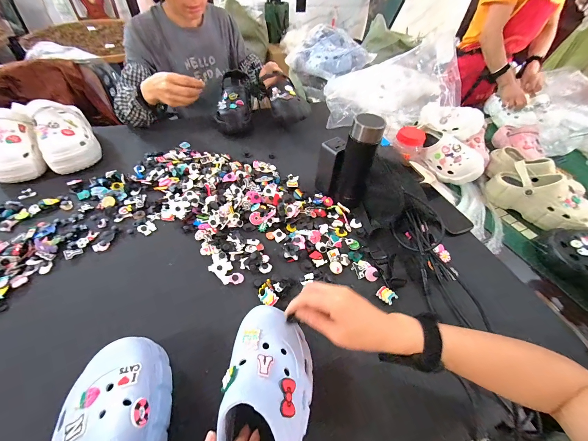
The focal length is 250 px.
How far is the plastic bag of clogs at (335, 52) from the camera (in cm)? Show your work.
Edges: (311, 28), (362, 68)
True size ~ 29.0 cm
Size in pixels = sqrt((362 - 311)**2 + (68 - 28)**2) = 65 px
Depth = focal length * true size / size in pixels = 250 * 29.0 / 65 = 111.5 cm
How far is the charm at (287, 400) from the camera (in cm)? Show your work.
Edges: (287, 378), (287, 418)
True size ~ 4.4 cm
Size in pixels = 418 - 378 = 40 px
Depth = focal length * true size / size in pixels = 250 * 4.4 / 40 = 27.5 cm
